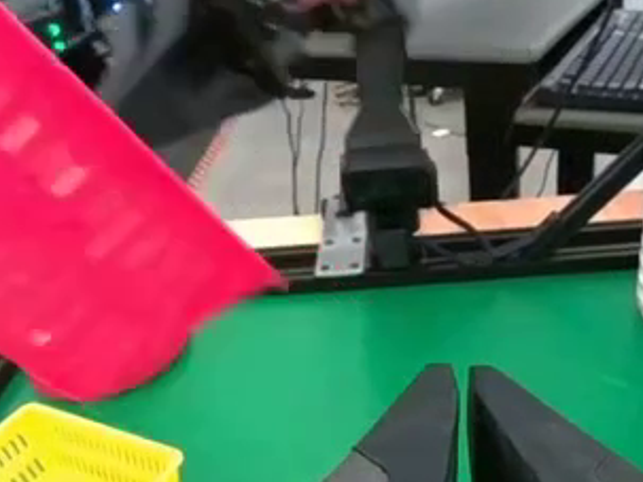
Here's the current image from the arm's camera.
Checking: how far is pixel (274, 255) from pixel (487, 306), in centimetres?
24.2
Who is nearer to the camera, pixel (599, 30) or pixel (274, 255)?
pixel (274, 255)
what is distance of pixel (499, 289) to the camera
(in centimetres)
66.7
